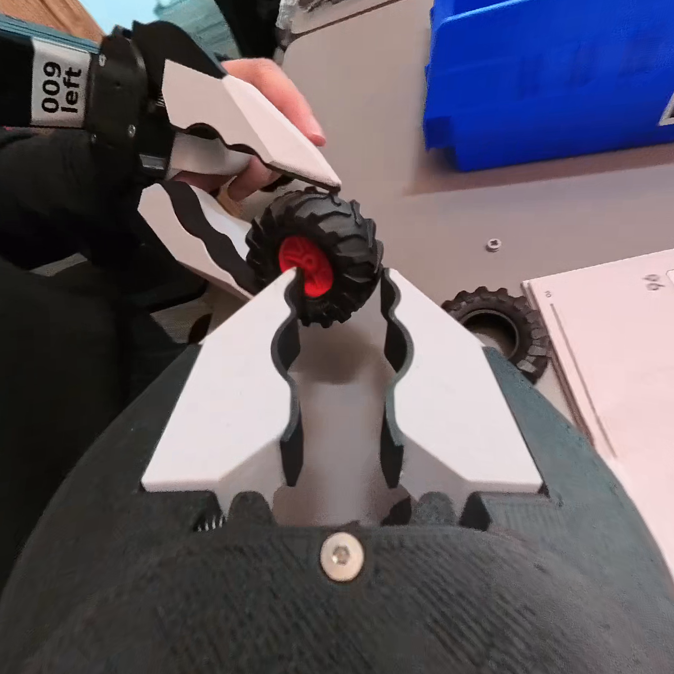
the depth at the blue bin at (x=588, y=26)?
The blue bin at (x=588, y=26) sits about 0.15 m away.

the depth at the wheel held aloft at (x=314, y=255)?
The wheel held aloft at (x=314, y=255) sits about 0.14 m away.

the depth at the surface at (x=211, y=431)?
The surface at (x=211, y=431) sits about 0.07 m away.

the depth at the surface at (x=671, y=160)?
The surface at (x=671, y=160) sits about 0.20 m away.

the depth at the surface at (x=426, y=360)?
The surface at (x=426, y=360) sits about 0.09 m away.

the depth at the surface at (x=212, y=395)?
The surface at (x=212, y=395) sits about 0.08 m away.

